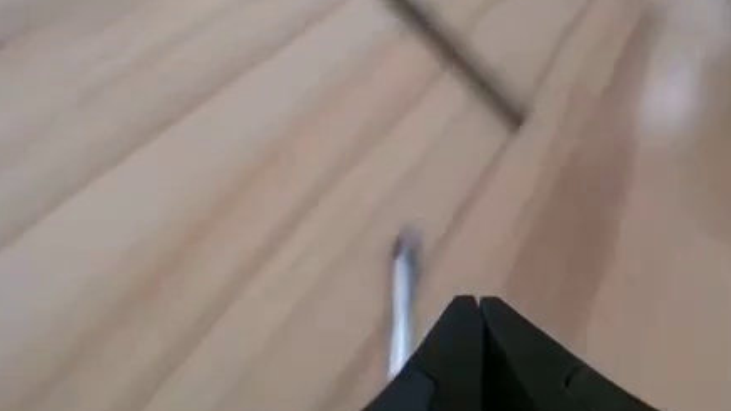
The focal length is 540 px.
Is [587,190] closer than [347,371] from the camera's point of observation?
No

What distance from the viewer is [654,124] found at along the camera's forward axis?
20.2 cm

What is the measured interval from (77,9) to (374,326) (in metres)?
0.151

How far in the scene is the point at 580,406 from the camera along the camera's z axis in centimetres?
6.0

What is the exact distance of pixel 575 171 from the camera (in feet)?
0.593

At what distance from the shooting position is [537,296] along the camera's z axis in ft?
0.488

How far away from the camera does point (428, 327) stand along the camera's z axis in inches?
5.50

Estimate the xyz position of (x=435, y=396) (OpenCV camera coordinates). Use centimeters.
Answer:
(0.9, 2.3, 6.5)

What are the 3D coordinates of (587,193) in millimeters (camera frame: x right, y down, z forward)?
(75, -4, 175)

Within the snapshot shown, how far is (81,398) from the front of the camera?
0.399 feet

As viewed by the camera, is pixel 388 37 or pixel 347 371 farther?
pixel 388 37

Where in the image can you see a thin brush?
(399,297)

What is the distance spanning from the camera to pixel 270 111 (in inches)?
7.10

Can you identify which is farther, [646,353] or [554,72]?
[554,72]

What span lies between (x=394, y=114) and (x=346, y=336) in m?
0.082

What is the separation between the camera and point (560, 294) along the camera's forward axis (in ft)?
0.492

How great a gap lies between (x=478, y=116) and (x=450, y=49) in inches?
1.47

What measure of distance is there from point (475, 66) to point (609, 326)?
0.366ft
